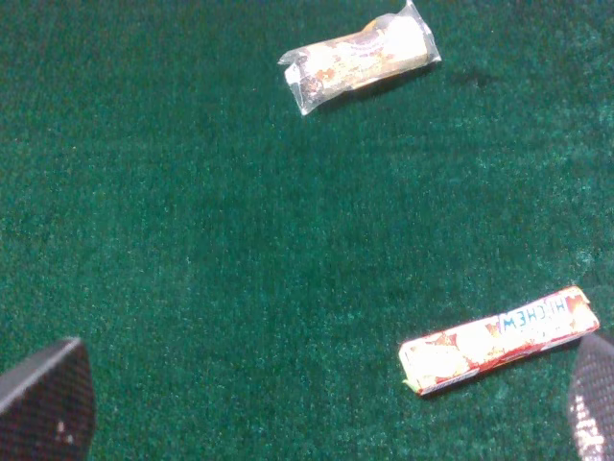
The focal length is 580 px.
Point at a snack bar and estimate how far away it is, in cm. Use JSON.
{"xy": [360, 55], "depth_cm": 47.0}
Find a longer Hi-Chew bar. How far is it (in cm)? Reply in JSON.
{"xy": [499, 338], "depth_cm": 35.8}
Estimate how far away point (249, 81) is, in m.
0.481
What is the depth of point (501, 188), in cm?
43.7
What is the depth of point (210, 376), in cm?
35.5
